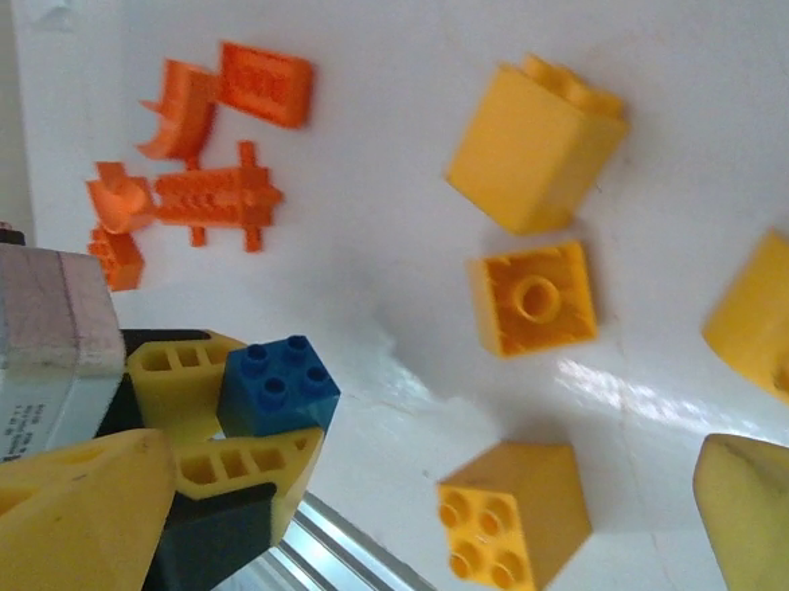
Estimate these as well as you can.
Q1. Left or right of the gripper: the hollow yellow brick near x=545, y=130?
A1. right

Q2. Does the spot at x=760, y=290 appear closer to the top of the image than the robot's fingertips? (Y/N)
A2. Y

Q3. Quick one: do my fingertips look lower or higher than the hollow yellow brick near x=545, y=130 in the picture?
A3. lower

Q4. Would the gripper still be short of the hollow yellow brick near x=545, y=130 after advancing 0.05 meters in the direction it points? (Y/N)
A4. Y

